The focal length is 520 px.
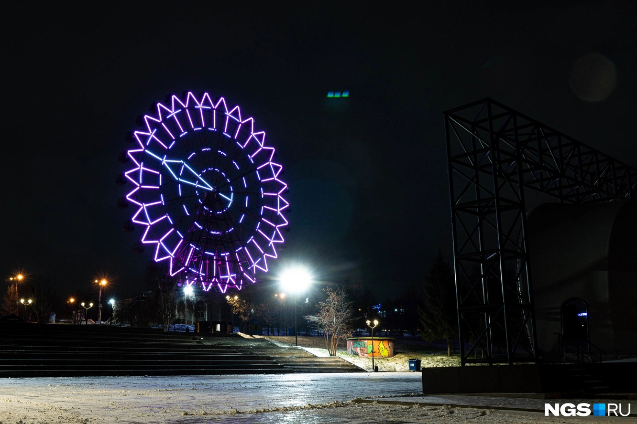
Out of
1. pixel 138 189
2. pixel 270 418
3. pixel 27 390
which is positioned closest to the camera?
pixel 270 418

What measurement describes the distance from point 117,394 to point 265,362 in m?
16.8

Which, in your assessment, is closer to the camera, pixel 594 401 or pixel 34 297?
pixel 594 401

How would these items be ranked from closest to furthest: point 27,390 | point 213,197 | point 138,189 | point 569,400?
1. point 569,400
2. point 27,390
3. point 138,189
4. point 213,197

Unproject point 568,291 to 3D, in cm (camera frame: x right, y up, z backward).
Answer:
(973, -309, -2034)

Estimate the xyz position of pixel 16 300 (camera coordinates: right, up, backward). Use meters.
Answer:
(-36.44, -10.72, -63.25)

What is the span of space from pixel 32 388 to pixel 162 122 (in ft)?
74.7

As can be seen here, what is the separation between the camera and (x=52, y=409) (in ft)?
24.8

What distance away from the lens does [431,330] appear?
146 feet

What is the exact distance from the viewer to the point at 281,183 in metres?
41.2

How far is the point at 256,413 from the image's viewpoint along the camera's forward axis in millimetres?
7340

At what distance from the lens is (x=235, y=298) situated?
162ft

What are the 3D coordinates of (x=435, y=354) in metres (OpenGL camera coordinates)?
(8.96, -10.94, -40.12)

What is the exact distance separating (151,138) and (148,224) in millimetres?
5221

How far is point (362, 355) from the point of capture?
3678 cm

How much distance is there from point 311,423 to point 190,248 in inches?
1236

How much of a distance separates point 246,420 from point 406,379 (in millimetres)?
15124

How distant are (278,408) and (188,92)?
1215 inches

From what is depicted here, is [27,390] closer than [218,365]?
Yes

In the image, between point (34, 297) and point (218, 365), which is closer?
point (218, 365)

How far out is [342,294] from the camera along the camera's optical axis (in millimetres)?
46281

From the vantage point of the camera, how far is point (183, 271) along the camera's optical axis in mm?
35500

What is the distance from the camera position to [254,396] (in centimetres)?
1066
